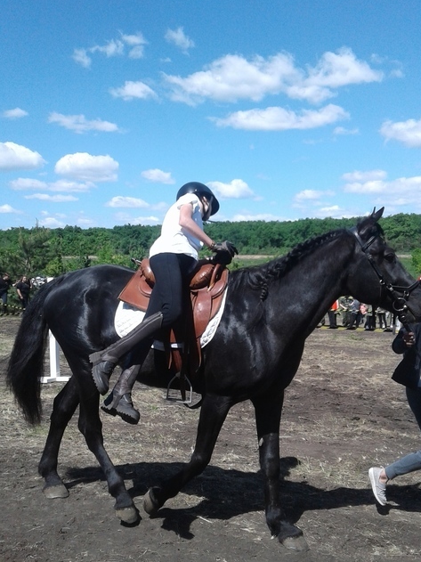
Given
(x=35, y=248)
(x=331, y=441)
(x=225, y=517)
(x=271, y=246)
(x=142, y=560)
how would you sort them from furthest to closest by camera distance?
1. (x=271, y=246)
2. (x=35, y=248)
3. (x=331, y=441)
4. (x=225, y=517)
5. (x=142, y=560)

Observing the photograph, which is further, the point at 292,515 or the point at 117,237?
the point at 117,237

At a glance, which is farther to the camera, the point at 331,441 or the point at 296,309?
the point at 331,441

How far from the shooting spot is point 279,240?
231 ft

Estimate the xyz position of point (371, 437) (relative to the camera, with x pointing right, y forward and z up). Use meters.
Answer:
(2.06, 7.30, -2.00)

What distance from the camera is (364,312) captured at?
73.4ft

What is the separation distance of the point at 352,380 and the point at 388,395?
1.37m

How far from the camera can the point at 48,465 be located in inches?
216

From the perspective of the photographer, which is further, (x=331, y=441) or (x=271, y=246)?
(x=271, y=246)

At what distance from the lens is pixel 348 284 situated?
460cm

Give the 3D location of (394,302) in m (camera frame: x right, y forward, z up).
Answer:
(1.43, 4.42, -0.17)

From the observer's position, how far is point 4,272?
2885 centimetres

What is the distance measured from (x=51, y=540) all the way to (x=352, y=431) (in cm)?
449

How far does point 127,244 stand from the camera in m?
69.5

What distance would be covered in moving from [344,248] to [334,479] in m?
2.60

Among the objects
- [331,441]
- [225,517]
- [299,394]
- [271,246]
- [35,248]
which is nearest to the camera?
[225,517]

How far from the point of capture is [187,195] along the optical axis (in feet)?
15.5

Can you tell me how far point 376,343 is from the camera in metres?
16.8

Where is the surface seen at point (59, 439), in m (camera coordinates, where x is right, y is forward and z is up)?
(-1.47, 5.61, -1.54)

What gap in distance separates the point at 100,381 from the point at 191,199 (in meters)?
1.64

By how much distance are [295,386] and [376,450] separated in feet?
12.1

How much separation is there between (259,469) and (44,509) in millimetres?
2255

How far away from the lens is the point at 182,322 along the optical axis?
4.57 meters
